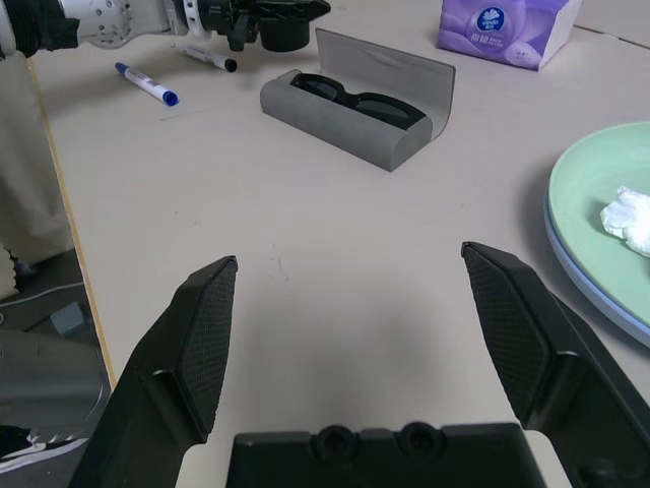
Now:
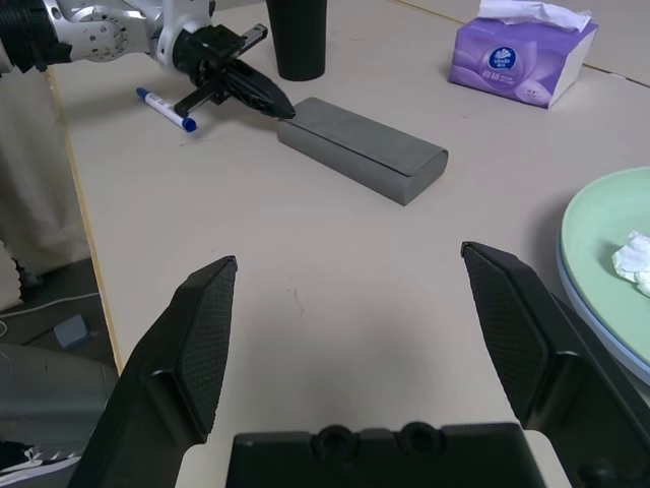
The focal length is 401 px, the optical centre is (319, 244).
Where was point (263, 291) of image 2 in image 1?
[247, 260]
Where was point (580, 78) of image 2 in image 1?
[571, 39]
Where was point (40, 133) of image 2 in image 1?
[24, 119]
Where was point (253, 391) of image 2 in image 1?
[237, 359]
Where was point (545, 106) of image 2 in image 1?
[535, 68]
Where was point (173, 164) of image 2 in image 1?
[154, 138]
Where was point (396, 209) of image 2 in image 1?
[383, 177]
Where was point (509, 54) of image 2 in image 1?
[497, 15]
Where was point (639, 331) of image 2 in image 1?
[627, 287]
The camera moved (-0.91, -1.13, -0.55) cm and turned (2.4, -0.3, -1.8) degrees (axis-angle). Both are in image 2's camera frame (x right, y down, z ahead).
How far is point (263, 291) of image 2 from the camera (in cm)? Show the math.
In image 1: (247, 260)
Lens distortion: small
With the camera's turn undone = (247, 260) rotated by (-2.4, 0.3, 1.8) degrees = (248, 275)
Parallax in y = 275 - 291 = -16 px
Pixels from centre = 275 - 244 = 31 px
Depth = (focal length * move down - pixels from centre * move ahead) / parallax = (401 * (-1.13) - 31 * (-0.55)) / (-16) = (-453.13 - (-17.05)) / (-16) = -436.08 / (-16) = 27.3 cm
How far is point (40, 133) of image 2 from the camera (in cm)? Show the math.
In image 1: (24, 119)
Lens distortion: small
With the camera's turn undone = (24, 119) rotated by (-2.4, 0.3, 1.8) degrees = (35, 129)
Parallax in x = 35 - 40 = -5 px, too small to triangulate
Depth by eye: about 113.2 cm
